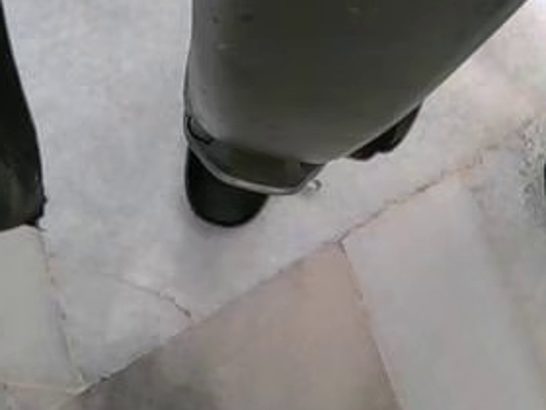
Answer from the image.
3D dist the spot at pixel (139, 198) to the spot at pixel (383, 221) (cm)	19.7
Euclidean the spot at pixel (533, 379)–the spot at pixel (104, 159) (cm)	39.0
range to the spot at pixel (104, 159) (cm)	62.9
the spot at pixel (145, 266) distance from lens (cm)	61.8
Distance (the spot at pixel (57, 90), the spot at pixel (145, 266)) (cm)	15.6
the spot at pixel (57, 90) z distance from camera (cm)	63.4
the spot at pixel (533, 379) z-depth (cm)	62.7
